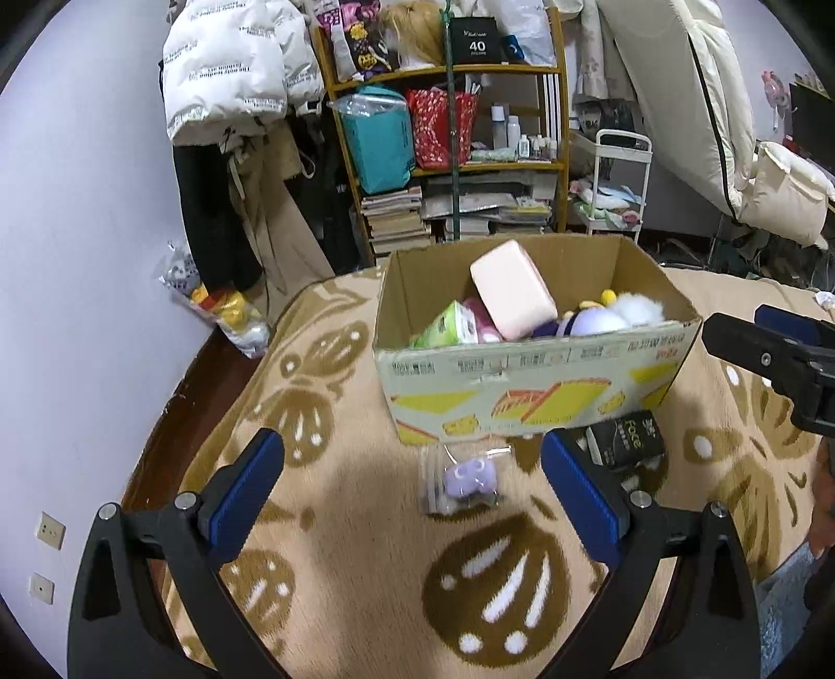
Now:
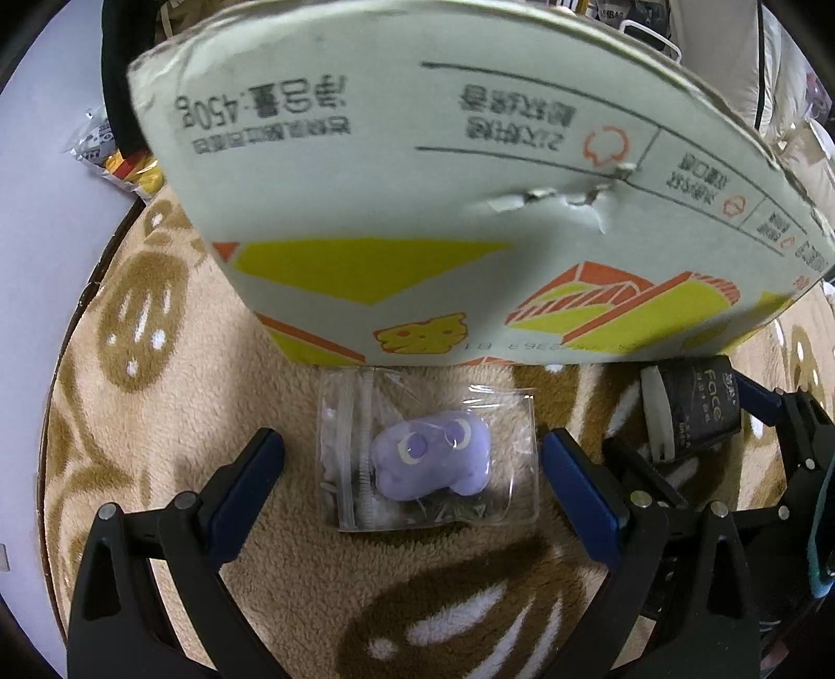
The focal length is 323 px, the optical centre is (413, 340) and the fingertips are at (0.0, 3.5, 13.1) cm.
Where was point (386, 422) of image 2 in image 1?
[448, 466]
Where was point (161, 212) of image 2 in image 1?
[292, 361]
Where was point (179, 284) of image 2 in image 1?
[325, 409]
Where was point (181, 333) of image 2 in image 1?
[333, 435]
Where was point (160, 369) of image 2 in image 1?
[320, 454]
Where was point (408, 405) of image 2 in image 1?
[458, 458]
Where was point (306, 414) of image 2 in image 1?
[412, 467]
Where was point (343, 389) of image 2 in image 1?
[429, 454]
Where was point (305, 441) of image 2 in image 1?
[412, 478]
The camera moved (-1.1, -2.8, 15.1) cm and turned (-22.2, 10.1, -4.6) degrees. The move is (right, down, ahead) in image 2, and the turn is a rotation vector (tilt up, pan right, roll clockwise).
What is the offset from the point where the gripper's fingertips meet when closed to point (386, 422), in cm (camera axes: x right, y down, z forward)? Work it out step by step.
In image 1: (448, 466)
Lens distortion: too large to triangulate
Depth by eye ≈ 11.3 cm
Right of the camera = (x - centre x) × depth / focal length = (386 - 413) × 11.3 / 323 = -0.9 cm
Down from the camera = (y - centre y) × depth / focal length = (422 - 340) × 11.3 / 323 = 2.9 cm
Offset = (right, down, depth) - fingertips = (-0.9, 2.9, 11.3) - (0.0, 3.5, 13.1) = (-0.9, -0.6, -1.8) cm
Between the fingers? yes
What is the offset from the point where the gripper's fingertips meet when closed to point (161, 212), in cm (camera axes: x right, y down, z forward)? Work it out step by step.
In image 1: (292, 361)
Lens distortion: too large to triangulate
Depth by eye ≈ 18.1 cm
Right of the camera ≈ -19.8 cm
Down from the camera ≈ -10.0 cm
Offset = (right, down, depth) - fingertips = (-19.8, -10.0, 18.1) - (0.0, 3.5, 13.1) = (-19.8, -13.5, 5.0) cm
Between the fingers? no
